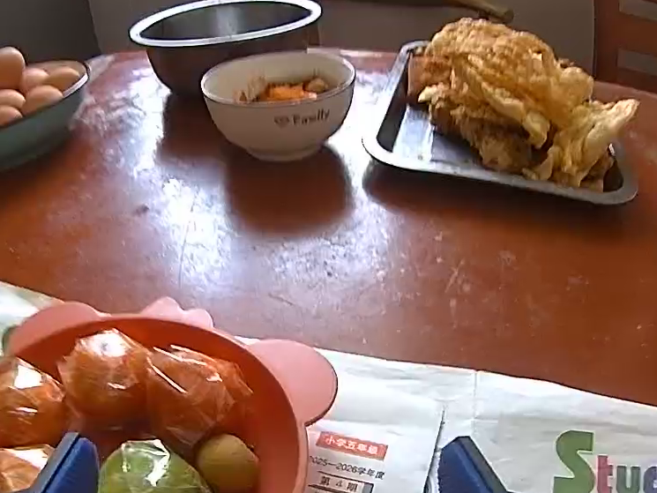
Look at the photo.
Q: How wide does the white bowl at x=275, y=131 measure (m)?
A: 0.100
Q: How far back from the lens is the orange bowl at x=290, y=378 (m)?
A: 0.219
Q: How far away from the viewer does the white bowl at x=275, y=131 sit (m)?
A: 0.358
